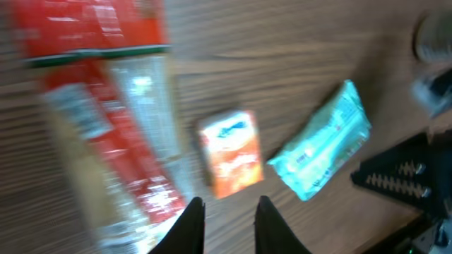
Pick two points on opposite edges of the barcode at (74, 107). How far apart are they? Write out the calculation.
Real span ≈ 3.3 cm
Opposite edges: (61, 87), (94, 137)
Apparent span = √((94 − 61)² + (137 − 87)²) = 60 px
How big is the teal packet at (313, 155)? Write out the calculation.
Real span ≈ 12.6 cm
Opposite edges: (286, 184), (361, 105)
Apparent span = √((361 − 286)² + (184 − 105)²) = 109 px
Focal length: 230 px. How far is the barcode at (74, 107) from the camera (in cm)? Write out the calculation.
Depth = focal length × real span / apparent span = 230 × 3.3 / 60 = 12.7 cm
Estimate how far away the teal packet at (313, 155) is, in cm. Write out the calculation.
Depth = focal length × real span / apparent span = 230 × 12.6 / 109 = 26.6 cm
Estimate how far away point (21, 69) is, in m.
0.148
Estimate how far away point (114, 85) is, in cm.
13.8
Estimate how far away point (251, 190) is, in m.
0.255
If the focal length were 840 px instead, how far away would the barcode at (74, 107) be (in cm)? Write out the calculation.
Depth = focal length × real span / apparent span = 840 × 3.3 / 60 = 46.2 cm
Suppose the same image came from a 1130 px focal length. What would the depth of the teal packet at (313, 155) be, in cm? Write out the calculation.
Depth = focal length × real span / apparent span = 1130 × 12.6 / 109 = 130.6 cm
